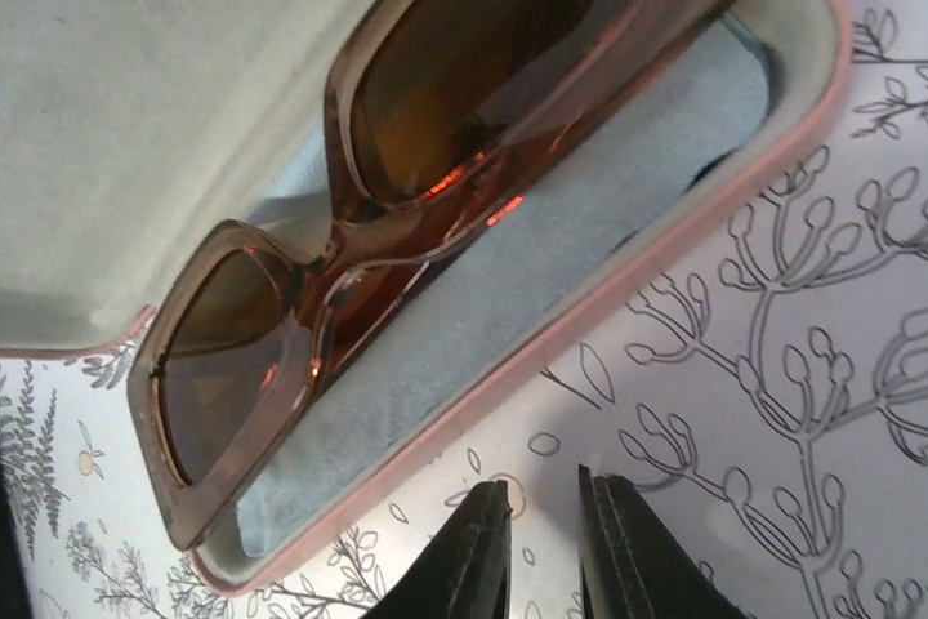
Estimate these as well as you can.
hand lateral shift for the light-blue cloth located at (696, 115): 2.2 cm to the right
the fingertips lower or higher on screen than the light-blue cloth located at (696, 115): lower
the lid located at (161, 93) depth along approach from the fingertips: 4.1 cm
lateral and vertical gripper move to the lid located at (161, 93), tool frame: 7.8 cm to the left, 6.5 cm up
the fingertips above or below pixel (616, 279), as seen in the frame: below
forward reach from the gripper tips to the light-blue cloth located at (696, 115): 2.2 cm
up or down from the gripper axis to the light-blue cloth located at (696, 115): up
